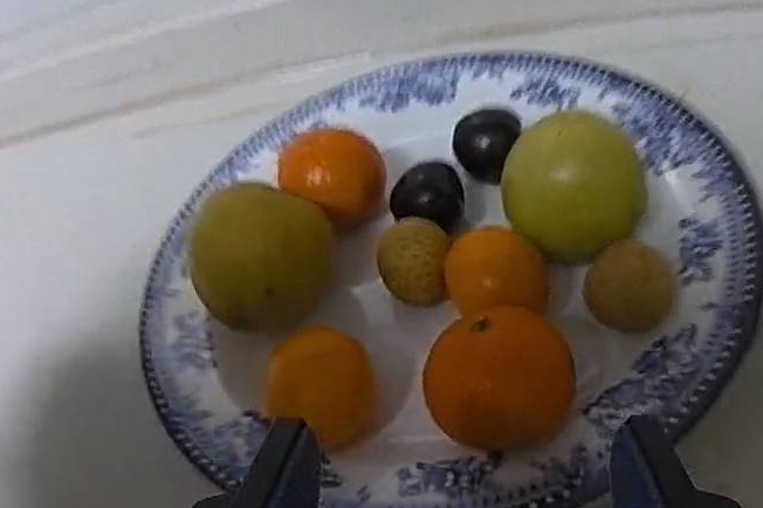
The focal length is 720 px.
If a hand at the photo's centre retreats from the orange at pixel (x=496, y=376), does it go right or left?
left
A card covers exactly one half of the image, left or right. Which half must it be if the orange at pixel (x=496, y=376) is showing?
left
